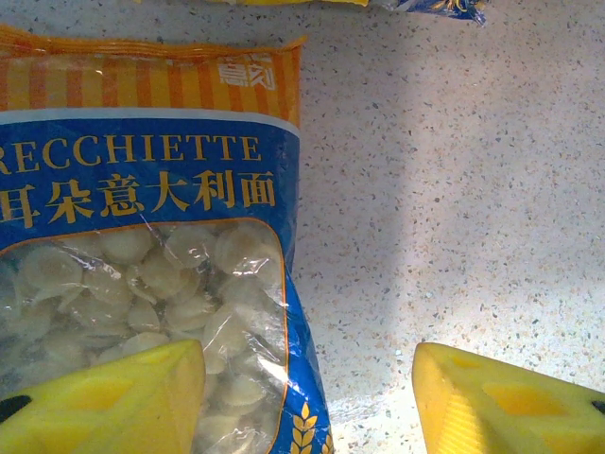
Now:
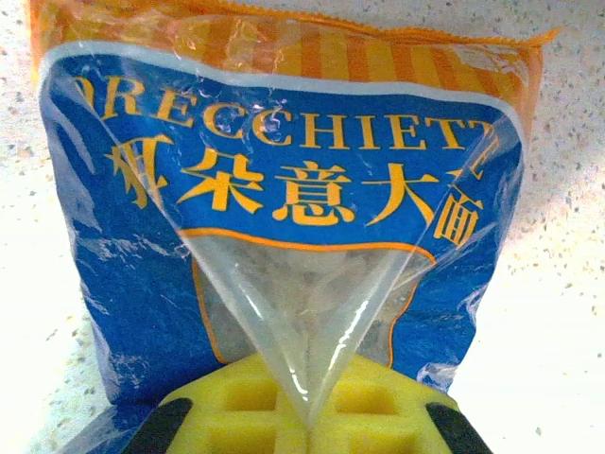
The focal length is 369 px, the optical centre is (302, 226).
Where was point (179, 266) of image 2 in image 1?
moved
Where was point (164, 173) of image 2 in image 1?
moved
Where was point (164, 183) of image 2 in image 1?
moved
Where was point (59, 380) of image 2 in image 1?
out of view
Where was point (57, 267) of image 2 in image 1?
out of view
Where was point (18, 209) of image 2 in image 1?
out of view
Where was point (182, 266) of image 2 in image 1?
moved
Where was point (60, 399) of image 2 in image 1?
out of view
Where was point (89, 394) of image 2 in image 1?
out of view
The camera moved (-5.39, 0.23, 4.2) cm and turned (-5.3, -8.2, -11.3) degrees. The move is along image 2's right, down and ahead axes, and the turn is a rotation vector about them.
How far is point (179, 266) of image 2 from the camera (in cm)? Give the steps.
Same point in image 1: it moved, so can't triangulate
Depth ≈ 8.1 cm
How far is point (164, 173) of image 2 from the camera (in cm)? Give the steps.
Same point in image 1: it moved, so can't triangulate
Depth ≈ 7.6 cm
